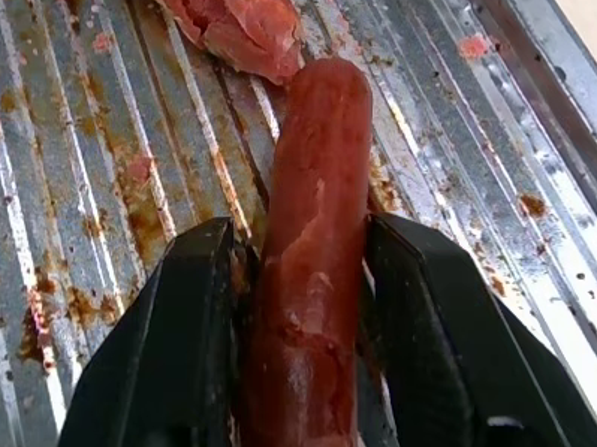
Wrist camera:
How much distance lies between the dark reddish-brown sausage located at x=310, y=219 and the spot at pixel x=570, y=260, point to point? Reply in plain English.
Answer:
The spot at pixel x=570, y=260 lies at a distance from the dark reddish-brown sausage located at x=310, y=219 of about 5.8 centimetres.
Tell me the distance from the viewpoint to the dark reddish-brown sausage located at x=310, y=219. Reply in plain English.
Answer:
The distance from the camera to the dark reddish-brown sausage located at x=310, y=219 comes out to 9.9 centimetres.
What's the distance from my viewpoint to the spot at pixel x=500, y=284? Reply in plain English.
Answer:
The range from the camera to the spot at pixel x=500, y=284 is 11.9 centimetres.
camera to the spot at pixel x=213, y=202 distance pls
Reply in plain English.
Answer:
Along the camera's viewing axis, the spot at pixel x=213, y=202 is 11.4 centimetres out.
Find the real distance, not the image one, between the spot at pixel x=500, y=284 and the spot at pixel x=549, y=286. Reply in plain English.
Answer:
The distance from the spot at pixel x=500, y=284 to the spot at pixel x=549, y=286 is 1.0 centimetres.
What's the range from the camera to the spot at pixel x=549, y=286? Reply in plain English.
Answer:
In this image, the depth of the spot at pixel x=549, y=286 is roughly 11.9 centimetres.
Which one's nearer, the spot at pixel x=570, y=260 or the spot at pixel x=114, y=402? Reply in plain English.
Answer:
Comparing how far the spot at pixel x=570, y=260 and the spot at pixel x=114, y=402 are from the camera, the nearer is the spot at pixel x=114, y=402.
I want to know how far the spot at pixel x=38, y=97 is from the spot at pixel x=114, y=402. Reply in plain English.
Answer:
The distance from the spot at pixel x=38, y=97 to the spot at pixel x=114, y=402 is 7.9 centimetres.
